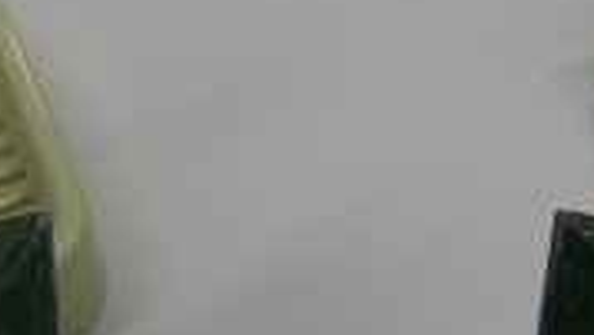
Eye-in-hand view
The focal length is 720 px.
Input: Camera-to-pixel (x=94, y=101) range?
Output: 22.5 cm
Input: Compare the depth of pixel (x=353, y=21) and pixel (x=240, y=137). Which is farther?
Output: pixel (x=353, y=21)
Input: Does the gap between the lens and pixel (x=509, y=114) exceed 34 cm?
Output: no
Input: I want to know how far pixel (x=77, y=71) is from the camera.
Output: 23.2 cm
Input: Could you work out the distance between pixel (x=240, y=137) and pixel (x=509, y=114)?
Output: 8.9 cm
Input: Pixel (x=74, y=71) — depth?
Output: 23.2 cm
